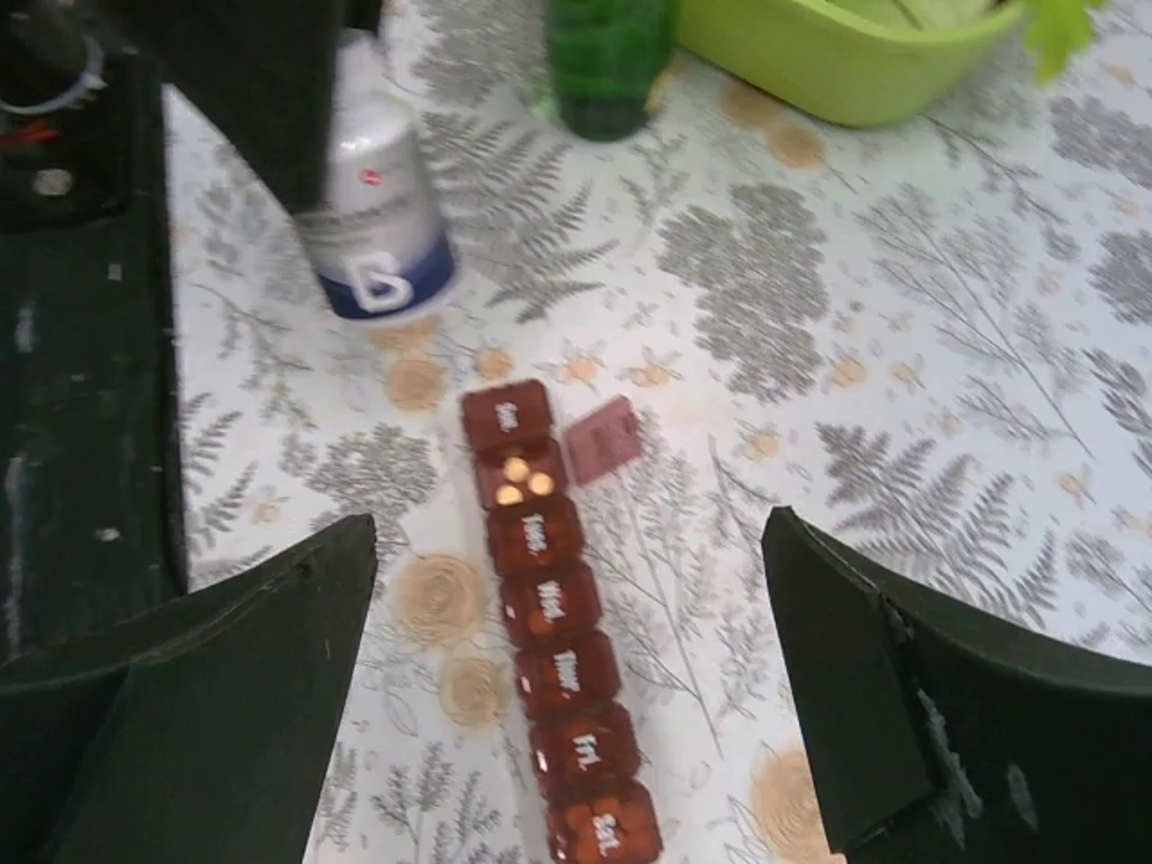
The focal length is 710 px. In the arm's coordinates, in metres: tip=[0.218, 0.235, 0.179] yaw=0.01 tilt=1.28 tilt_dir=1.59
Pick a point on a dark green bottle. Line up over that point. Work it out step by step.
Dark green bottle: pixel (609, 45)
Where the gripper would land: (579, 631)
Error right in the picture ≈ 0.014 m
Error up in the picture ≈ 0.272 m
Picture right, in the arm's axes = (cos(yaw), sin(yaw)) = (cos(0.01), sin(0.01)) = (1.000, 0.010)
Picture up, in the arm's axes = (-sin(yaw), cos(yaw)) = (-0.010, 1.000)
Move = error right * picture right + error up * picture up = 0.014 * (1.000, 0.010) + 0.272 * (-0.010, 1.000) = (0.011, 0.272) m
Goal = tip + move = (0.218, 0.235) + (0.011, 0.272) = (0.229, 0.507) m
Distance to move = sqrt(0.011^2 + 0.272^2) = 0.272 m
Already lined up (within 0.02 m)? 0.272 >= 0.02, so no
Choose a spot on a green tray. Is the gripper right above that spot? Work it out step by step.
Green tray: pixel (850, 71)
Where the gripper would land: (579, 631)
Error right in the picture ≈ 0.134 m
Error up in the picture ≈ 0.266 m
Picture right, in the arm's axes = (cos(yaw), sin(yaw)) = (cos(0.01), sin(0.01)) = (1.000, 0.010)
Picture up, in the arm's axes = (-sin(yaw), cos(yaw)) = (-0.010, 1.000)
Move = error right * picture right + error up * picture up = 0.134 * (1.000, 0.010) + 0.266 * (-0.010, 1.000) = (0.131, 0.267) m
Goal = tip + move = (0.218, 0.235) + (0.131, 0.267) = (0.349, 0.502) m
Distance to move = sqrt(0.131^2 + 0.267^2) = 0.297 m
Lined up (within 0.02 m)? 0.297 >= 0.02, so no
